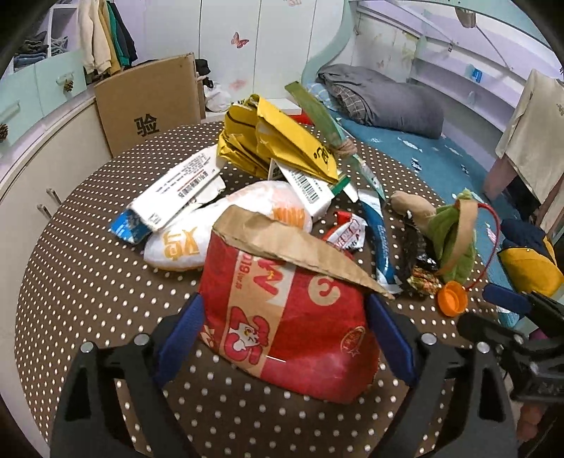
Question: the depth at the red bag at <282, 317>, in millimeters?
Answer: ~95 mm

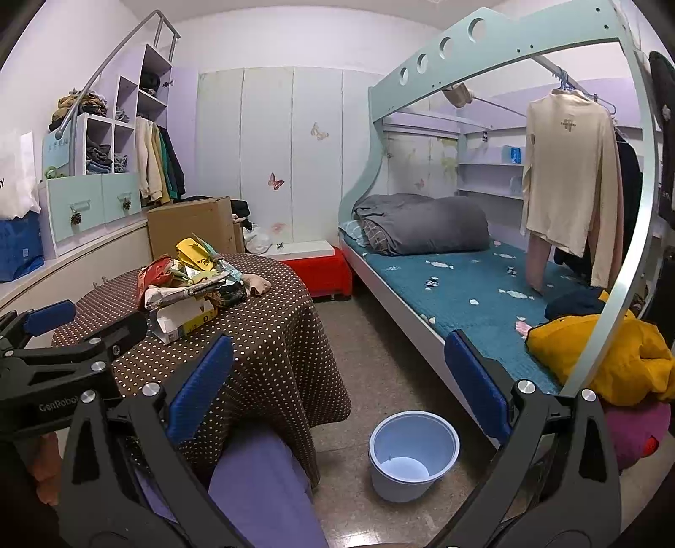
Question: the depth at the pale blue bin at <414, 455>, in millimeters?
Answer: ~677 mm

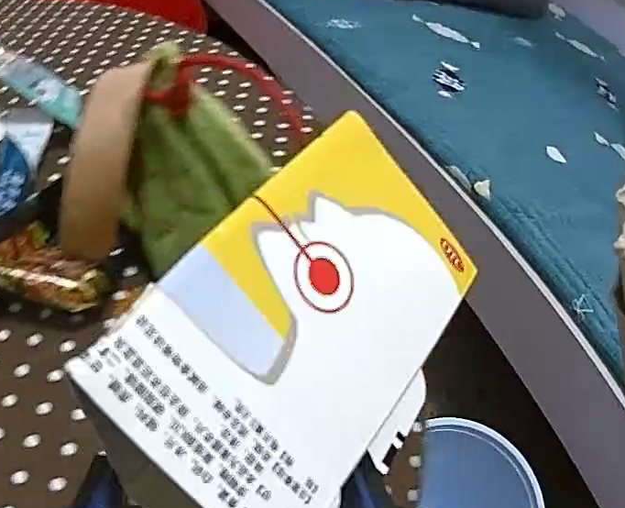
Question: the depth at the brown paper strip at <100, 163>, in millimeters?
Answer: ~149 mm

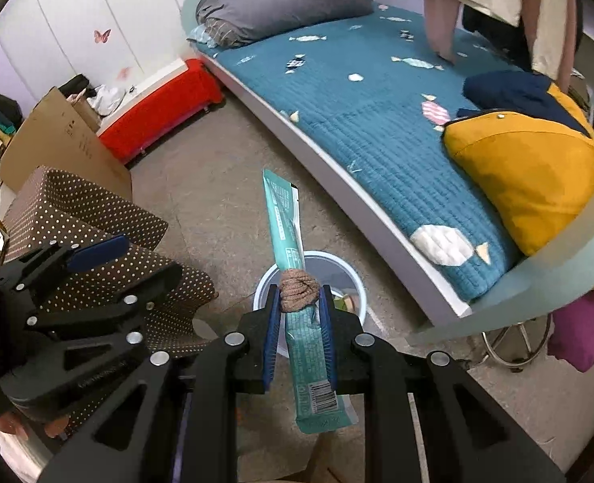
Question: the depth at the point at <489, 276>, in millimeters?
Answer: ~287 mm

